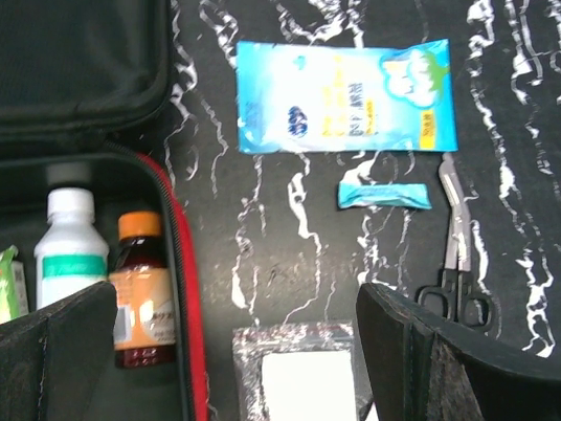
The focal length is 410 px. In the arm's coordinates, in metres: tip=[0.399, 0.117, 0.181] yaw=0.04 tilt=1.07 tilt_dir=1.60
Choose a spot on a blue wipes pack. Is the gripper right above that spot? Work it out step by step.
Blue wipes pack: pixel (346, 96)
Where the gripper would land: (237, 307)
Error right in the picture: about 0.086 m
Error up in the picture: about 0.164 m
Picture right, in the arm's axes = (cos(yaw), sin(yaw)) = (cos(0.04), sin(0.04)) = (0.999, 0.040)
Picture up, in the arm's axes = (-sin(yaw), cos(yaw)) = (-0.040, 0.999)
Move = error right * picture right + error up * picture up = 0.086 * (0.999, 0.040) + 0.164 * (-0.040, 0.999) = (0.079, 0.167) m
Goal = tip + move = (0.399, 0.117) + (0.079, 0.167) = (0.478, 0.284) m
Length of the move = sqrt(0.079^2 + 0.167^2) = 0.185 m
Lined up (within 0.02 m)? 0.185 >= 0.02, so no
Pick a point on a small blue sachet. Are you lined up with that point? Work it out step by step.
Small blue sachet: pixel (383, 195)
Where the gripper would land: (237, 307)
Error right in the picture: about 0.115 m
Error up in the picture: about 0.086 m
Picture right, in the arm's axes = (cos(yaw), sin(yaw)) = (cos(0.04), sin(0.04)) = (0.999, 0.040)
Picture up, in the arm's axes = (-sin(yaw), cos(yaw)) = (-0.040, 0.999)
Move = error right * picture right + error up * picture up = 0.115 * (0.999, 0.040) + 0.086 * (-0.040, 0.999) = (0.111, 0.091) m
Goal = tip + move = (0.399, 0.117) + (0.111, 0.091) = (0.510, 0.208) m
Length of the move = sqrt(0.111^2 + 0.091^2) = 0.144 m
Lined up (within 0.02 m)? 0.144 >= 0.02, so no
